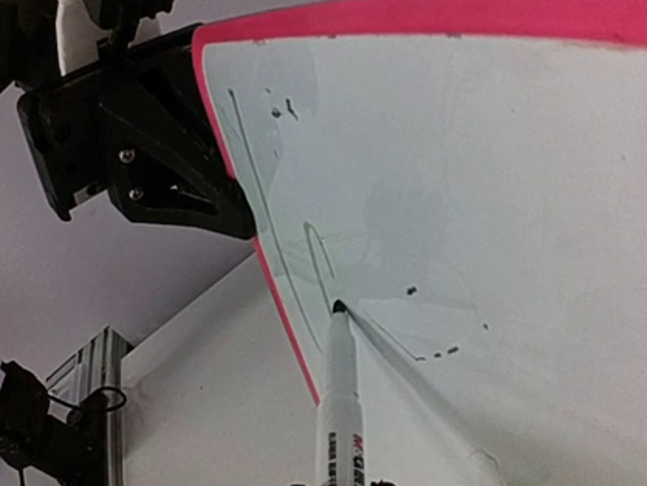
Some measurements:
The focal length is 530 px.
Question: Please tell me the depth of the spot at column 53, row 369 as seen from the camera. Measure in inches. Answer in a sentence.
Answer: The spot at column 53, row 369 sits about 26.8 inches away.

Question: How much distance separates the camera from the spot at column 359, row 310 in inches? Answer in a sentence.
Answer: The spot at column 359, row 310 sits about 5.3 inches away.

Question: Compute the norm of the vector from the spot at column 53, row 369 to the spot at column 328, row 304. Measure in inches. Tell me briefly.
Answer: Roughly 26.5 inches.

